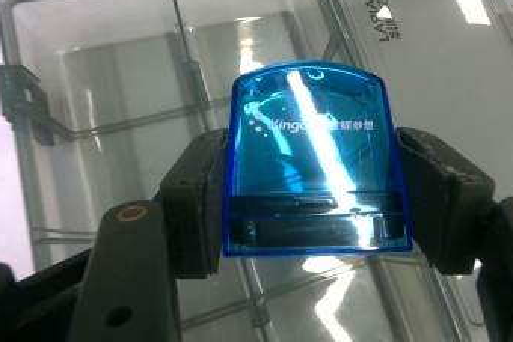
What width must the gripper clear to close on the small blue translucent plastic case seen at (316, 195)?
5 cm
